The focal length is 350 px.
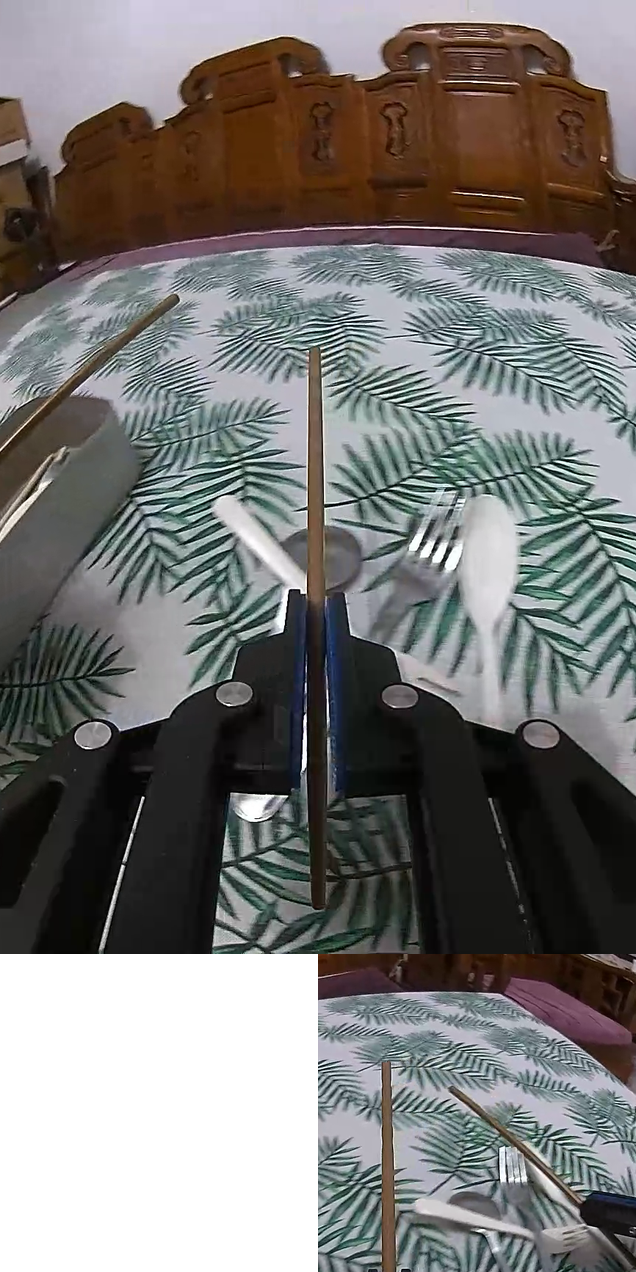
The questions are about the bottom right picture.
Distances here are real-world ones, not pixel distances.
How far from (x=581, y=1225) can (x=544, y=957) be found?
1565 mm

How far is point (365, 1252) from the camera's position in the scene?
22.6 centimetres

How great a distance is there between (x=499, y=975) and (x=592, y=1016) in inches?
19.68

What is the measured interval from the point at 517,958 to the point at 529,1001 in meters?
0.510

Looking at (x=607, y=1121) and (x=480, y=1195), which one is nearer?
(x=480, y=1195)

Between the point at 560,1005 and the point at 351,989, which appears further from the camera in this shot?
the point at 560,1005

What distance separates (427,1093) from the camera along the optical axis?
406mm

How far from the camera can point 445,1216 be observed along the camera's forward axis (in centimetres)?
23.9

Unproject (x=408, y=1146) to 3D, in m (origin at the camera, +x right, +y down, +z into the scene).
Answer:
(-0.066, 0.032, 0.328)

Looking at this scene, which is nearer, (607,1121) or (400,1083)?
(400,1083)

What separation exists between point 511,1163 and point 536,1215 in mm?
61

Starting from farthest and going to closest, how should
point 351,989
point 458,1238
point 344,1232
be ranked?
point 351,989 > point 458,1238 > point 344,1232

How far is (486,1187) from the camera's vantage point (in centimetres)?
30.9

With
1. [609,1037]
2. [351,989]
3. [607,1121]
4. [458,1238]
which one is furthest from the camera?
[609,1037]

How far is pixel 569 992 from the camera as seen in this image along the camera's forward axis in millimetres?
1558

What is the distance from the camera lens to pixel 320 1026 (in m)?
0.510

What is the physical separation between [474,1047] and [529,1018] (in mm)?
247

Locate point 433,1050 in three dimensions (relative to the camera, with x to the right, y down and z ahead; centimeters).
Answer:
(-5.9, -9.2, 50.2)

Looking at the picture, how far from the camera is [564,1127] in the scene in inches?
16.54

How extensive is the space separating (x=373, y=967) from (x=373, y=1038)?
0.874 m

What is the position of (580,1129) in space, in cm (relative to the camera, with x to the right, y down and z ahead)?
(13.2, 1.5, 42.7)

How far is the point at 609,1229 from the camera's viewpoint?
192 mm

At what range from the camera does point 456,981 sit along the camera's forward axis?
2.761ft
